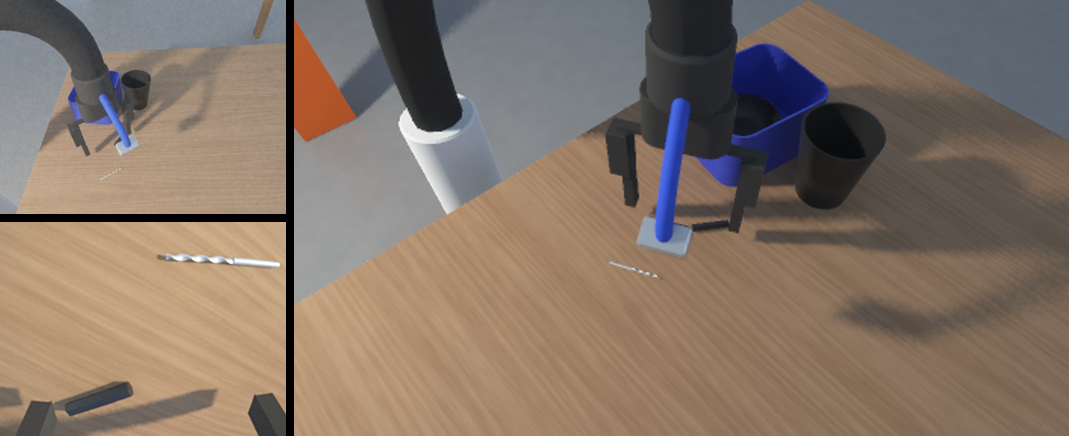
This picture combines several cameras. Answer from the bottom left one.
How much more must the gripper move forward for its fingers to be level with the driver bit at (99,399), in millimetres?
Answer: 10 mm
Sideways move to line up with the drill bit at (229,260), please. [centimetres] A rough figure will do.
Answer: right 3 cm
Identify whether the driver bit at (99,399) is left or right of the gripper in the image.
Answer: left
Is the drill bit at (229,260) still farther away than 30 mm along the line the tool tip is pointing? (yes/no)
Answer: no
